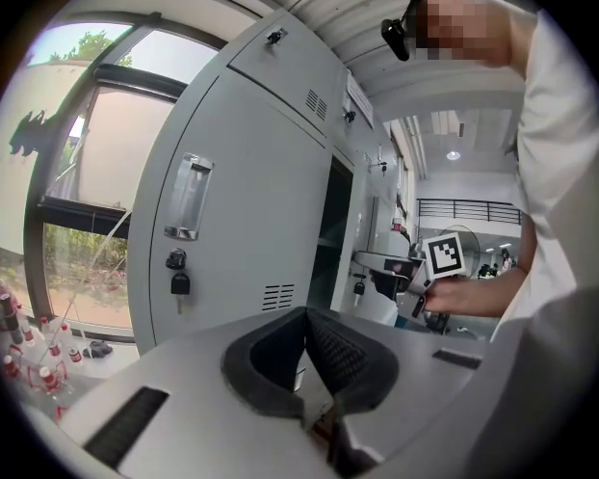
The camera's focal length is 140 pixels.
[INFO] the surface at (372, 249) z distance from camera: 506 millimeters
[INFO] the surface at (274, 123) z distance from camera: 217 millimeters
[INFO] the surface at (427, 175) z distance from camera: 4258 millimeters
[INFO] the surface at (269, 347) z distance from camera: 68 millimeters
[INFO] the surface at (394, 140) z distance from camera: 3462 millimeters
